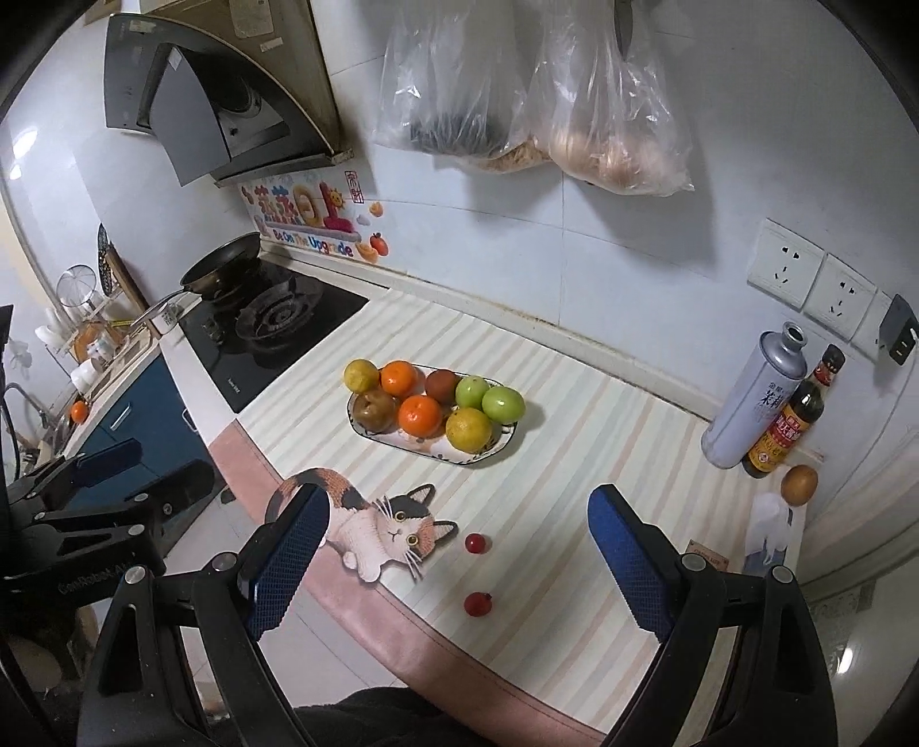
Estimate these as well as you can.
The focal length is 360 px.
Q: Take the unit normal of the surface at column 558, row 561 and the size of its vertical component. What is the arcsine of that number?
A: approximately 90 deg
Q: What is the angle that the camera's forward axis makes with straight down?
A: approximately 43 deg
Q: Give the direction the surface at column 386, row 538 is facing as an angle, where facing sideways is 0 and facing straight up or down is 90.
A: approximately 90 deg
